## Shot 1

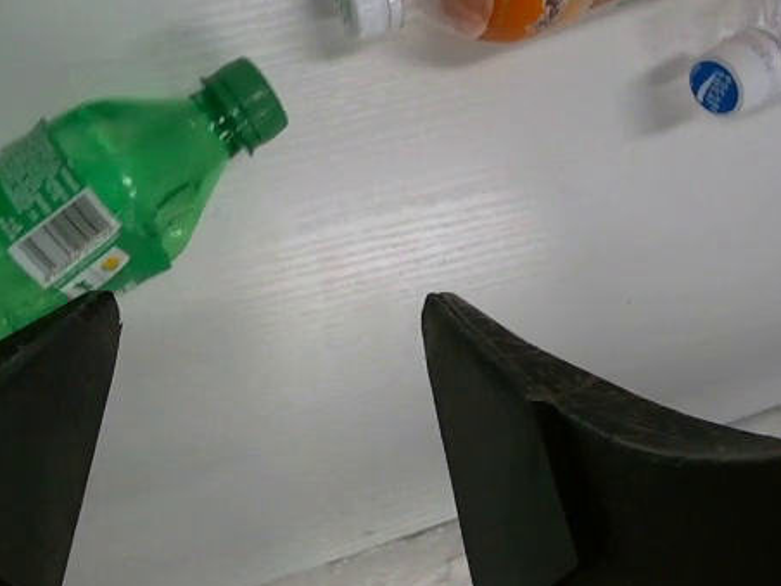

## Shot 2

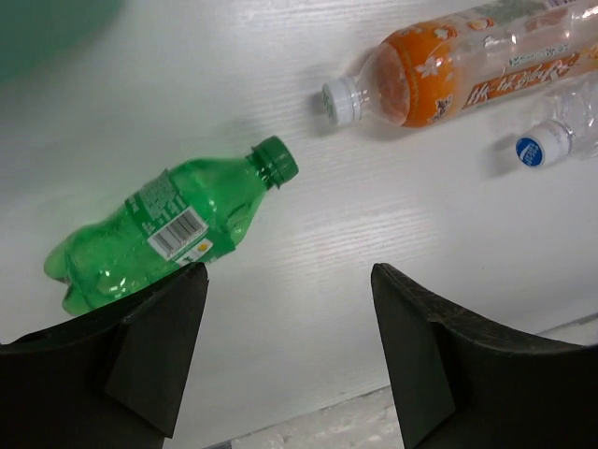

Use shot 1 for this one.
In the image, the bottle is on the left.
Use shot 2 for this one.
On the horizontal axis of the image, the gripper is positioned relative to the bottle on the right.
